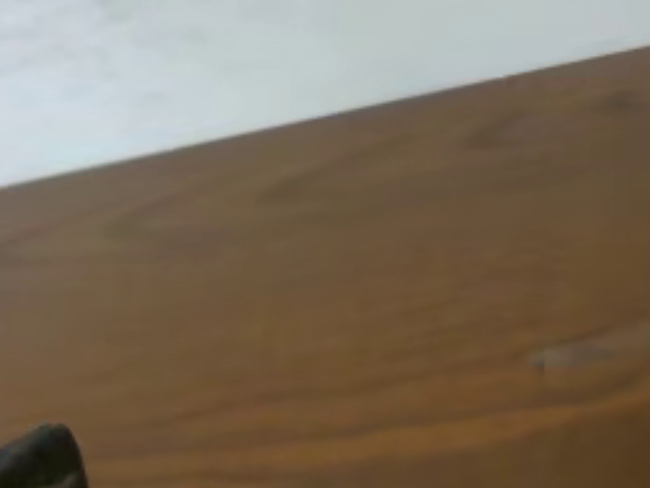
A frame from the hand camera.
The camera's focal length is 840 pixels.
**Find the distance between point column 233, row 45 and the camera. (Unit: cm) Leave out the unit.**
61.3

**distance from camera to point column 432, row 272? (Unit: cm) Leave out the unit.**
42.8

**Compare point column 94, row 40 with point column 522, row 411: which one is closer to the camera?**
point column 522, row 411

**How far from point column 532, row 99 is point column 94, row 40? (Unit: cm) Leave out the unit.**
30.9

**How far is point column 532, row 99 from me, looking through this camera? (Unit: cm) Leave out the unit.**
55.9

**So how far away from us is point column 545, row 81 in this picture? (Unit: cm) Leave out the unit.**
57.7

